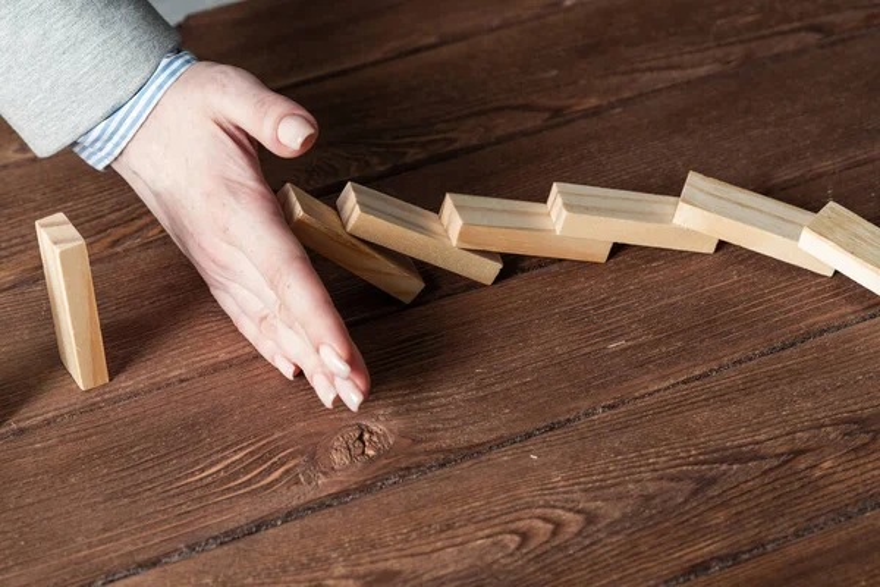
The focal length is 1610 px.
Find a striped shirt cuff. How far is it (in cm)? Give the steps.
Pixel: (131, 113)
Edges: (85, 162), (188, 52)
Size in the image = sqrt((188 - 85)**2 + (162 - 52)**2) = 151 px
Actual size ~ 7.1 cm
Distance = focal length * actual size / size in the image = 1610 * 7.1 / 151 = 75.7 cm
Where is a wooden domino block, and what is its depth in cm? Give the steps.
Pixel: (72, 301)
Edges: (53, 214), (91, 388)
Size in the image = sqrt((91 - 53)**2 + (388 - 214)**2) = 178 px
Actual size ~ 7.3 cm
Distance = focal length * actual size / size in the image = 1610 * 7.3 / 178 = 66.0 cm
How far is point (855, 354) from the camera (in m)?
0.690
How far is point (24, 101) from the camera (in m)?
0.757
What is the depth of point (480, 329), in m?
0.712
